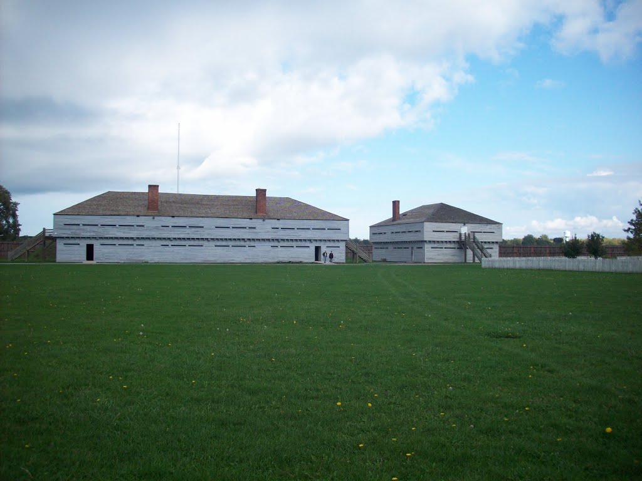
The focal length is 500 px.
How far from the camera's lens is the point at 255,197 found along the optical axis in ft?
211

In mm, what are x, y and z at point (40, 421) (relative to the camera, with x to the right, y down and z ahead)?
(-3292, 2129, 5816)

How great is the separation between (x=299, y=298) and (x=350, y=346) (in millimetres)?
8337

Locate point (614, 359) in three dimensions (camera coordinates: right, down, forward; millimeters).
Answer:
(5219, 2116, 8828)

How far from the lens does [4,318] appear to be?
12.5 meters

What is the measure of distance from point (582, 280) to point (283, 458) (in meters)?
26.1

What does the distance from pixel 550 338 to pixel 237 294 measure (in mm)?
11927

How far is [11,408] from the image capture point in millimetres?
6172

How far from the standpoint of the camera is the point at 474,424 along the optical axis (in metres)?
5.84

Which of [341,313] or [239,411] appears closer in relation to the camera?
[239,411]

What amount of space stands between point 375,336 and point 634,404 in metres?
5.38

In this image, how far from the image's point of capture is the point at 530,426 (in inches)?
228

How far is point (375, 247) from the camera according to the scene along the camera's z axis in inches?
2972

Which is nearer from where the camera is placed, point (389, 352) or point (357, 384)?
point (357, 384)

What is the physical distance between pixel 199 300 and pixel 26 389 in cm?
1025

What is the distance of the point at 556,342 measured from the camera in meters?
10.3

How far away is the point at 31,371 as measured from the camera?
7.80 metres

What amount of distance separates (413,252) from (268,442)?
6183 cm

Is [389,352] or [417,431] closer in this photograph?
[417,431]

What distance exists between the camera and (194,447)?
5234 millimetres

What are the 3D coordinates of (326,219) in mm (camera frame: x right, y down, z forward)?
(667, -2631, 62094)

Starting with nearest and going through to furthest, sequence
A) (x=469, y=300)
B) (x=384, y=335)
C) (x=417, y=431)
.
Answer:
(x=417, y=431), (x=384, y=335), (x=469, y=300)

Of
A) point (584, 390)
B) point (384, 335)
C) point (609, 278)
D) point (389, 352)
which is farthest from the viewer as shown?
point (609, 278)
